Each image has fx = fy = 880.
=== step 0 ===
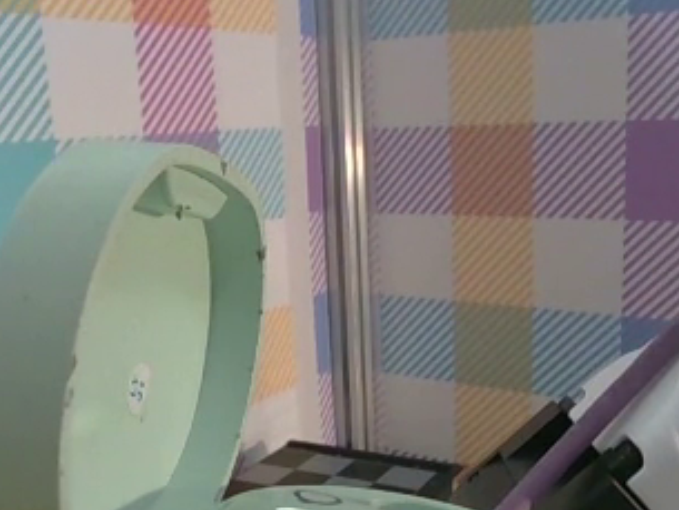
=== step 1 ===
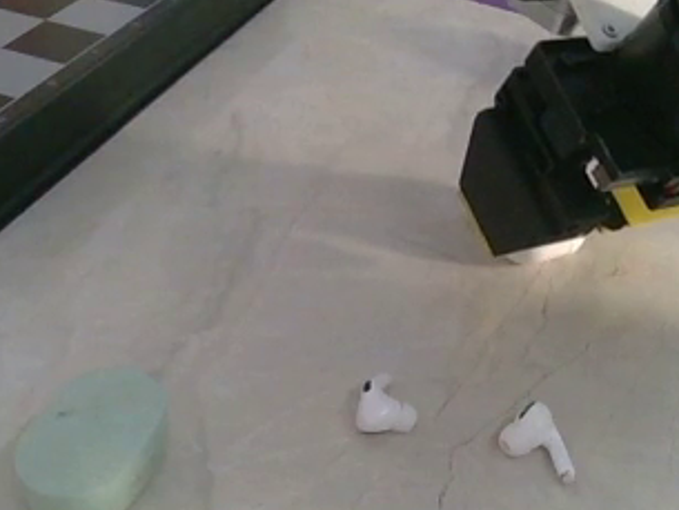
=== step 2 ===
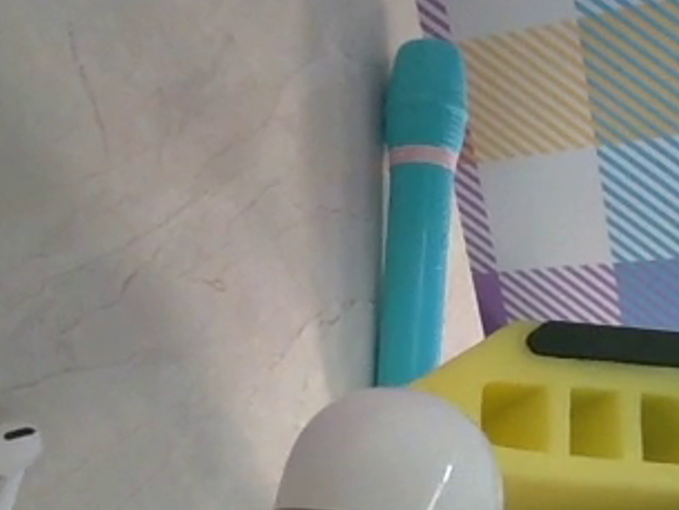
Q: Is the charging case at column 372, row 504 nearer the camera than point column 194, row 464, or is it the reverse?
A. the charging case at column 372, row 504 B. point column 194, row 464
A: A. the charging case at column 372, row 504
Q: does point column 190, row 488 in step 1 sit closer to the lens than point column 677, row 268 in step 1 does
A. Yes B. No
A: A. Yes
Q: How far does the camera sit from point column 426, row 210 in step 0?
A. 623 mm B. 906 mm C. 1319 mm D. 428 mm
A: B. 906 mm
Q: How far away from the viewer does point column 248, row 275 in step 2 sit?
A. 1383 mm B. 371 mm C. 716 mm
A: B. 371 mm
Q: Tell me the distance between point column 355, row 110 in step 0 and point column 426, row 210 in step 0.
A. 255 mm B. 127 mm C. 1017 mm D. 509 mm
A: B. 127 mm
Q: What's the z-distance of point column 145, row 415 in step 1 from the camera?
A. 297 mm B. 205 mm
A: A. 297 mm
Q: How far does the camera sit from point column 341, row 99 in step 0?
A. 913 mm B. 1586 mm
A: A. 913 mm
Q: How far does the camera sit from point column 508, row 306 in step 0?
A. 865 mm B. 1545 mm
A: A. 865 mm
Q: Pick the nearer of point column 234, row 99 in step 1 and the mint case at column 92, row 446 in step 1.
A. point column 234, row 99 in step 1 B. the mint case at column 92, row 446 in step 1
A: B. the mint case at column 92, row 446 in step 1
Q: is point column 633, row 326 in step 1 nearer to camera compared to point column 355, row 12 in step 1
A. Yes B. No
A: A. Yes
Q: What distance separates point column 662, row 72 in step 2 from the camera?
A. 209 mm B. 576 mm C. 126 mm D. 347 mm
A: B. 576 mm
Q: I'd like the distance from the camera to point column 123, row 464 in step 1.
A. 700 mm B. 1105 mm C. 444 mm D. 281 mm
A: D. 281 mm
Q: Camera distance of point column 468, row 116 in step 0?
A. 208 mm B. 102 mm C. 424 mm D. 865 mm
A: D. 865 mm
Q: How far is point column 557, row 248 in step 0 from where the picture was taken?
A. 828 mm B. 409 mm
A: A. 828 mm
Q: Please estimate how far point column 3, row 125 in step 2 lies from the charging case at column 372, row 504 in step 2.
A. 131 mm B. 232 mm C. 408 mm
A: B. 232 mm
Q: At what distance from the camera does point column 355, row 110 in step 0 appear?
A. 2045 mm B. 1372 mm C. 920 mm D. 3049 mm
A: C. 920 mm
